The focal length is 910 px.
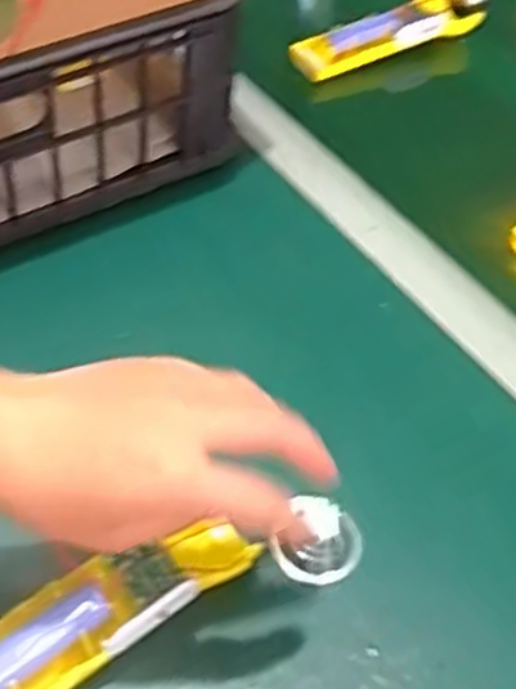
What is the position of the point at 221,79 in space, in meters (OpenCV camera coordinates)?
(-0.025, -0.185, 0.618)

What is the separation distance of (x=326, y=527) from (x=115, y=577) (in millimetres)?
105

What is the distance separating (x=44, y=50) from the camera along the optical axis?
0.497m

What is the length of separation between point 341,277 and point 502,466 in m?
0.147

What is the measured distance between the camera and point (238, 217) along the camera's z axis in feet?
2.010

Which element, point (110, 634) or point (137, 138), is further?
point (137, 138)

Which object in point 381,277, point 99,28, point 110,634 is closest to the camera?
point 110,634

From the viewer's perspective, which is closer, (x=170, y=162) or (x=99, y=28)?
(x=99, y=28)

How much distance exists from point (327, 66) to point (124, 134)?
8.07 inches

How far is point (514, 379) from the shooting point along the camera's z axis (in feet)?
1.859

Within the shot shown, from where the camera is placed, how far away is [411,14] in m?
0.755

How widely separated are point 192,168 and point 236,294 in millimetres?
111

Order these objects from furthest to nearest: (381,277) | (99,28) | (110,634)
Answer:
(381,277) → (99,28) → (110,634)

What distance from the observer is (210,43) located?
59.6 cm

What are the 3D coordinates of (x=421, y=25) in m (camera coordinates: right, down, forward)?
(0.136, -0.267, 0.756)

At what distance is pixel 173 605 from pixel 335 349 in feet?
0.652

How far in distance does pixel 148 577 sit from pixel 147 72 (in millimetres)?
307

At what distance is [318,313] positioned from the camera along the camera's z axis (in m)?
0.574

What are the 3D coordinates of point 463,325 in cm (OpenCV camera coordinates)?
(12.6, -1.4, 58.6)

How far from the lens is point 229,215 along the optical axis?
61.3 centimetres

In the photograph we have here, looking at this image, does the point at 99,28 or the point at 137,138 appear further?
the point at 137,138

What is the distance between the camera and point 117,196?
2.006 feet

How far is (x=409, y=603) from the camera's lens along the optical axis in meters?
0.468
